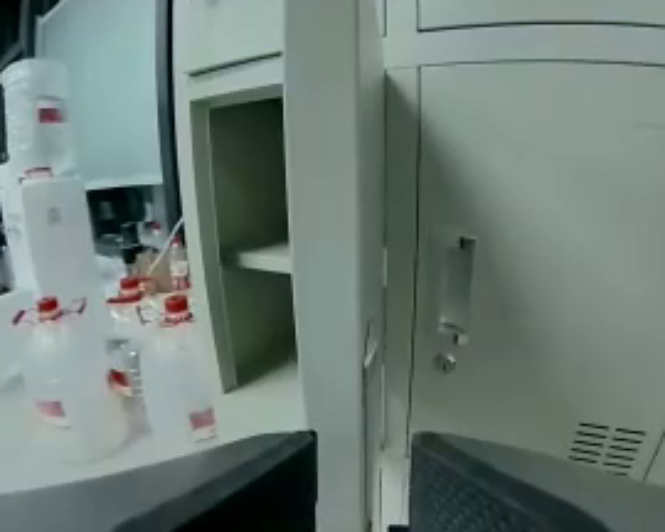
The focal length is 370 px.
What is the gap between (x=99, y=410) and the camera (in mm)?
1026

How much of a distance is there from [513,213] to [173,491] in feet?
0.98

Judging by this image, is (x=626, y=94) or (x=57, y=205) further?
(x=57, y=205)

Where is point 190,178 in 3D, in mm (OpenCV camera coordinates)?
(-185, -112, 465)

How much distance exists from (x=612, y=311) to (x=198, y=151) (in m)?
0.49

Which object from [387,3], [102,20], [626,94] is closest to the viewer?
[626,94]

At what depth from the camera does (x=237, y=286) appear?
55.6cm

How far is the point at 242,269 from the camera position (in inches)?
21.97

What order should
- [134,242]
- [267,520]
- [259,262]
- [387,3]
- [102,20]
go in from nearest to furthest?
1. [267,520]
2. [387,3]
3. [259,262]
4. [134,242]
5. [102,20]

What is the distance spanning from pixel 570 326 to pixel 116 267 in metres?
1.94

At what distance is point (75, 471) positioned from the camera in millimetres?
947

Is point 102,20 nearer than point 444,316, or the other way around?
point 444,316

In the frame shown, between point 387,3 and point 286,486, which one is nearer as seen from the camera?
point 286,486

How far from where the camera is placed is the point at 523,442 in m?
0.34

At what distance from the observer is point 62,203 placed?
1.33 metres

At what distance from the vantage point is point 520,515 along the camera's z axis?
0.198ft

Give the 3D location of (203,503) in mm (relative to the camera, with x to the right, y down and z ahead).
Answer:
(-27, 48, 67)

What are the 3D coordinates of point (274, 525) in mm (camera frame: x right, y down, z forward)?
(-16, 67, 87)

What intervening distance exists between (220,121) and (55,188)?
4.145 feet

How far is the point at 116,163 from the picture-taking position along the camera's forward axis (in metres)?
1.89

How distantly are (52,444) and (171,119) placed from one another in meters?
1.25

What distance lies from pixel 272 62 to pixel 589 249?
1.158 ft

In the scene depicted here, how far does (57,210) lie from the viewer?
1.31 meters
